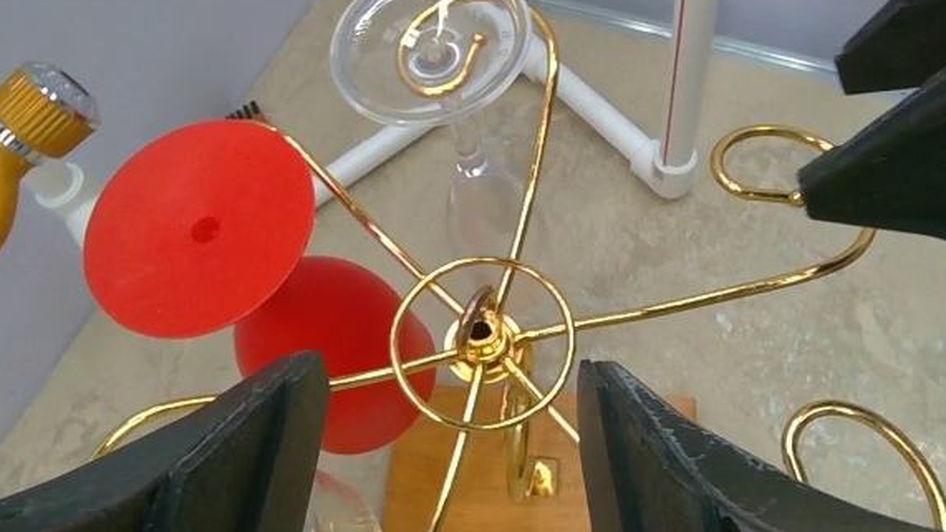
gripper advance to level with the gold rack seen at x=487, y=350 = 3.8cm
